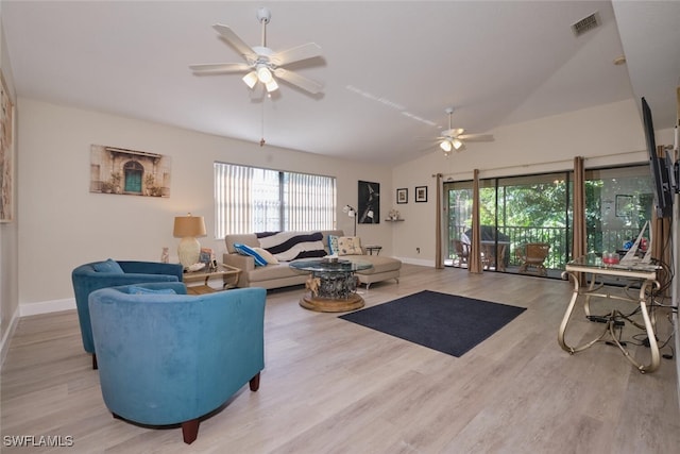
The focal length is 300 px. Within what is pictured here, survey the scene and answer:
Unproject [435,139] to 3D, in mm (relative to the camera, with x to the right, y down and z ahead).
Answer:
(1483, -1359, 4688)

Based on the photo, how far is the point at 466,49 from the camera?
11.5ft

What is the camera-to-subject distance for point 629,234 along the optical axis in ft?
16.4

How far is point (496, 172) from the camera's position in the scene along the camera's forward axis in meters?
6.33

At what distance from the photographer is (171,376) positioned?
146 centimetres

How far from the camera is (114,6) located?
7.82ft

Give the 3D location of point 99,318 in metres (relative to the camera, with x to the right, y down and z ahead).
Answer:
(-1.22, 0.46, 1.52)

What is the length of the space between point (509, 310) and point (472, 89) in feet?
10.4

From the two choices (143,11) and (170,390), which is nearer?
(170,390)

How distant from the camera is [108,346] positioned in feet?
4.96

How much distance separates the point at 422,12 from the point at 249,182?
3.76 meters

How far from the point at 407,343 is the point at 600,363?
1506 millimetres

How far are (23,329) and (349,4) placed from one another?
445 cm

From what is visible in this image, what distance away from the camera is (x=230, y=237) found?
4.83 m

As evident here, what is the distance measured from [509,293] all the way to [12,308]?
612 cm

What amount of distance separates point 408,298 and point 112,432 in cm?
351

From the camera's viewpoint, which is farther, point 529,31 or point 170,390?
point 529,31

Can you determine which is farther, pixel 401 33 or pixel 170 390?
pixel 401 33

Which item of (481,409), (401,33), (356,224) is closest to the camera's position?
(481,409)

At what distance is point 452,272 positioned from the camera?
6492 millimetres

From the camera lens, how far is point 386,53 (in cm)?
340

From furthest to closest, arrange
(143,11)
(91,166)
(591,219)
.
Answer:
(591,219) → (91,166) → (143,11)

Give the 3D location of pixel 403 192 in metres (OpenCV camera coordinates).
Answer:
(1.67, -0.90, 7.95)
